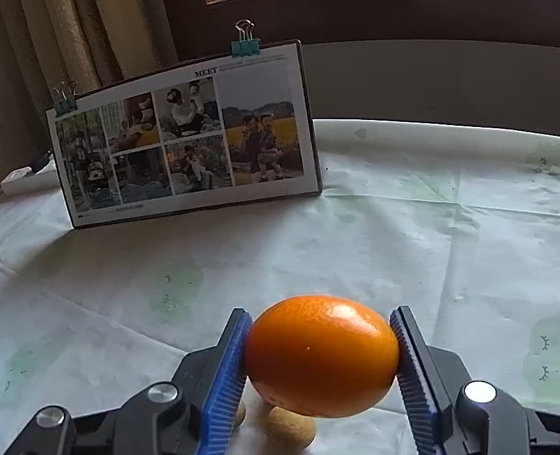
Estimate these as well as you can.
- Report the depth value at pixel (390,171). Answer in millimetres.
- 367 millimetres
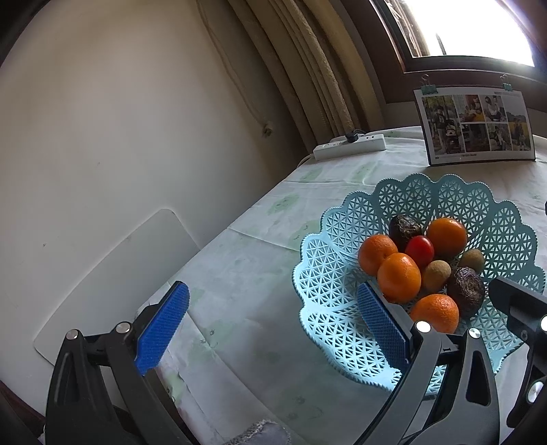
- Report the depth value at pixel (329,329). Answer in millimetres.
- 131 millimetres
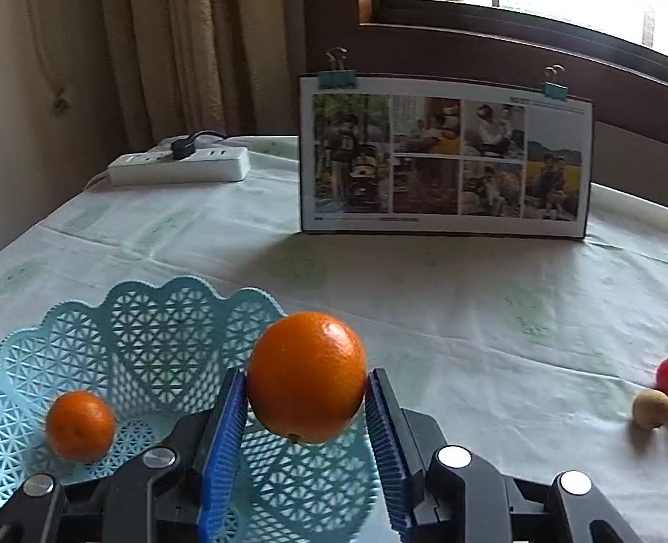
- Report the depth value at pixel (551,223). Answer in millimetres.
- 371 millimetres
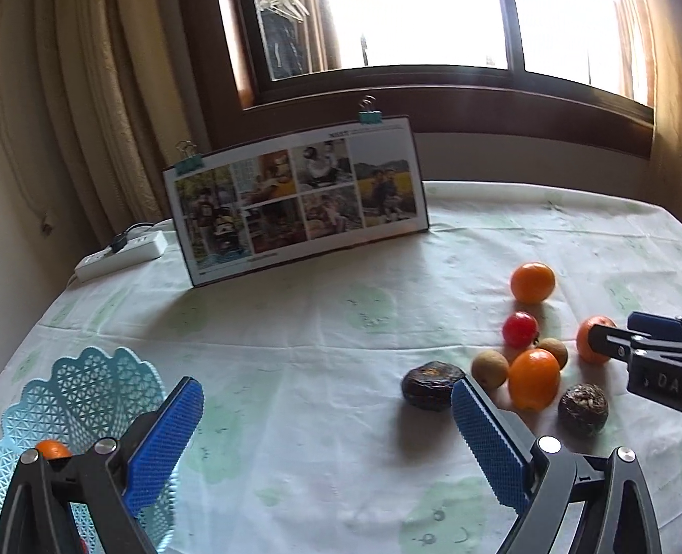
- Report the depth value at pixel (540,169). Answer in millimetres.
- 637 millimetres
